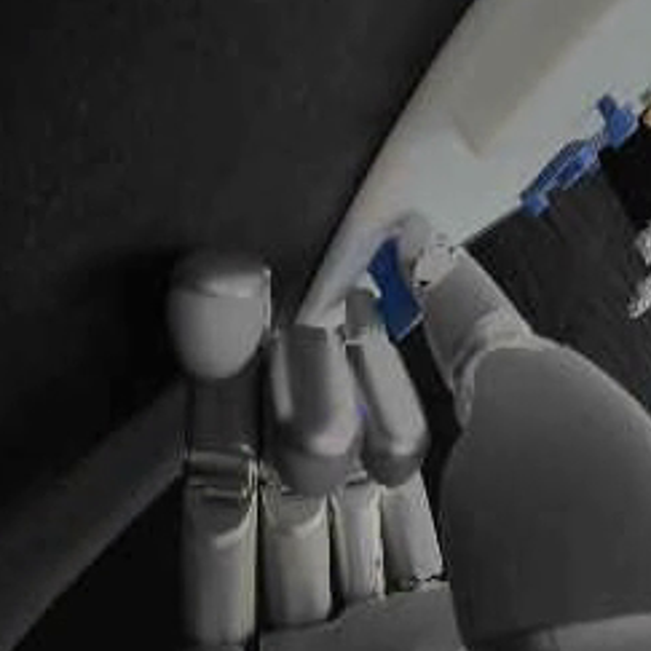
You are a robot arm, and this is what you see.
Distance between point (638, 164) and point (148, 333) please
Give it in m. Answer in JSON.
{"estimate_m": 3.002}

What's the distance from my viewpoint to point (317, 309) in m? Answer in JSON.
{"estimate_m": 0.142}

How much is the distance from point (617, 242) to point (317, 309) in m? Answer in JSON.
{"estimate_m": 2.268}

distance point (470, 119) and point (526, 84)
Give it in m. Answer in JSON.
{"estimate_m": 0.015}

